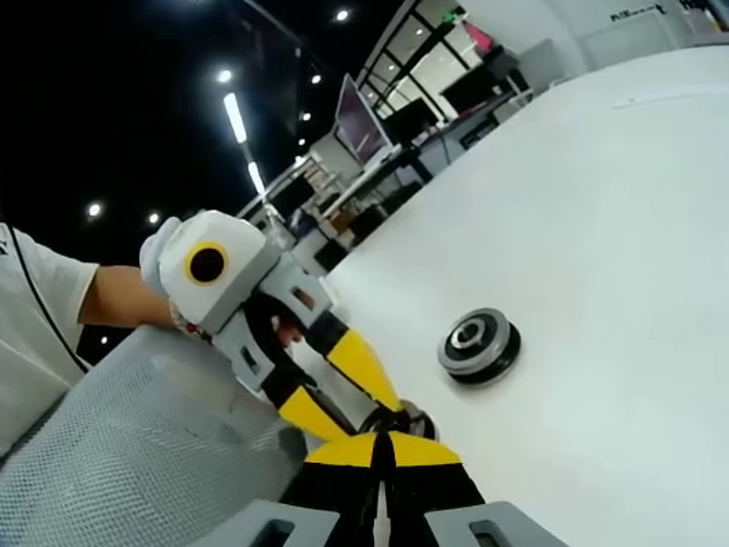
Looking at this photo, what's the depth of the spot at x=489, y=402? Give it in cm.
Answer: 12.0
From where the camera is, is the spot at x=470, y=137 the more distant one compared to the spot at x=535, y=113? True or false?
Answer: true
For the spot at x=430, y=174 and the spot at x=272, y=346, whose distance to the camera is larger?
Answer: spot at x=430, y=174
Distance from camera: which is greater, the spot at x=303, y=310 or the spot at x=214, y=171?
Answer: spot at x=214, y=171
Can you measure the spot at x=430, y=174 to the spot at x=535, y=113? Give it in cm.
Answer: 37.0
